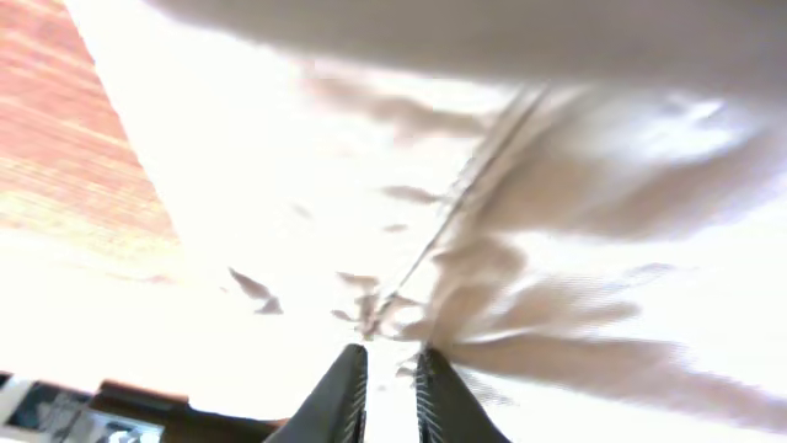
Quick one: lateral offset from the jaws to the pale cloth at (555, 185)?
right 1.3 inches

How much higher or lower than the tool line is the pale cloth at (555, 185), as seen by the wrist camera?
up 1.8 inches

